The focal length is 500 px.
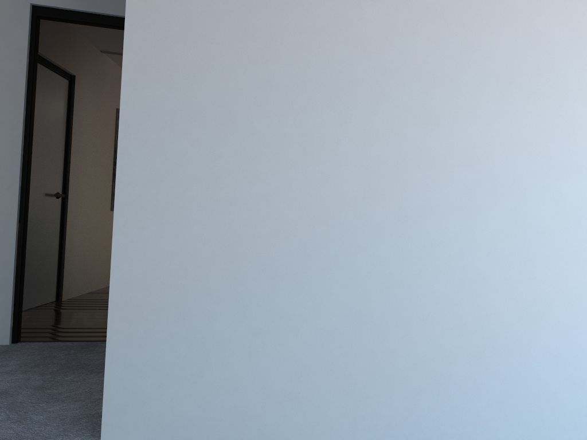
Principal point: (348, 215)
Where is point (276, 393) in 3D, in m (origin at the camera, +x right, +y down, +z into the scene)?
(-0.27, 0.66, 1.87)

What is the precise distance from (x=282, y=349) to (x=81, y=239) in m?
3.92

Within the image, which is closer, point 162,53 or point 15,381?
point 162,53

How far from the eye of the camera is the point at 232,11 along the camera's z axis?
74.1 inches

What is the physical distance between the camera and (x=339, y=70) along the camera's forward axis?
6.28 feet

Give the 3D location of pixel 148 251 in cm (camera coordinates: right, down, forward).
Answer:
(-73, 13, 184)

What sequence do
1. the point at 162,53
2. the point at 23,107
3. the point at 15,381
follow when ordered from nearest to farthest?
the point at 162,53 → the point at 15,381 → the point at 23,107

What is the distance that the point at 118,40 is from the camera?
4.87m

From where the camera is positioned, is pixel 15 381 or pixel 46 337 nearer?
pixel 15 381

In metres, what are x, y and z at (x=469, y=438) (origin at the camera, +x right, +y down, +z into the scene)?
(0.46, 0.86, 1.94)

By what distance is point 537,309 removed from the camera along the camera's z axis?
1968 mm

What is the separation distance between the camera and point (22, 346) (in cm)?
303

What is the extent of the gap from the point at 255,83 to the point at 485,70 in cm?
89

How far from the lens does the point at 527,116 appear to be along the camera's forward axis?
198 centimetres

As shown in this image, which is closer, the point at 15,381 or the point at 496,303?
the point at 496,303

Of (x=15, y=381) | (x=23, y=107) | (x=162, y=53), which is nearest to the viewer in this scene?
(x=162, y=53)

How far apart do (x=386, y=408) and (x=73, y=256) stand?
4.04m

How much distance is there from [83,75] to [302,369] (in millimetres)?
4256

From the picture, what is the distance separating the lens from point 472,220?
195 cm

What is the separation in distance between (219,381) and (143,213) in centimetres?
68

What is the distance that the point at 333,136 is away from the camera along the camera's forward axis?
1.91 m

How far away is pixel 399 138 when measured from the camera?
193 centimetres

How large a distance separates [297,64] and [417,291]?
974 mm
